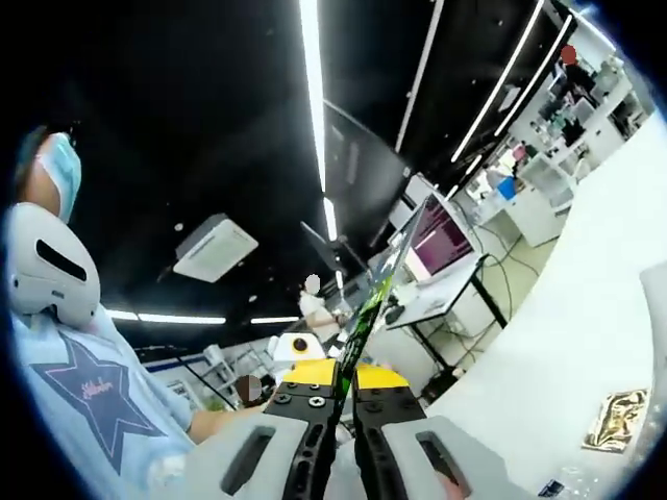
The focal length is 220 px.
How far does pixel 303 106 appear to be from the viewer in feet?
5.827

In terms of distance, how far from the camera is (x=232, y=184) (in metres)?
2.049

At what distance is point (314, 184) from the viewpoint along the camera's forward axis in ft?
9.231

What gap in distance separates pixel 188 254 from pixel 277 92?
1993 mm

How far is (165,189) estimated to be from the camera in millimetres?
1506

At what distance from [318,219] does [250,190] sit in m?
1.376

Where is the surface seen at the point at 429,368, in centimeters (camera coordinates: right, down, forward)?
(66.6, 86.5, 153.8)

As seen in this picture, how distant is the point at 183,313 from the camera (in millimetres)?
3207

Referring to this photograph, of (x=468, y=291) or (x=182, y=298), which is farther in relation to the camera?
(x=182, y=298)

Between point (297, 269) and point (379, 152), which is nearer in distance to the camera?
point (379, 152)

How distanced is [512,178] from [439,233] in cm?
241.2

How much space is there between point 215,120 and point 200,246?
4.631 ft

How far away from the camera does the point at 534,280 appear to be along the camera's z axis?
1637 millimetres

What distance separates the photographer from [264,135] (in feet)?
5.963

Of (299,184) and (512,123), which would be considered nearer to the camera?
(299,184)

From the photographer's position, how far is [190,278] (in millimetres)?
2706

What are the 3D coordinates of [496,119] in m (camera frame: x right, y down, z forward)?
(3.394, -3.223, 3.363)
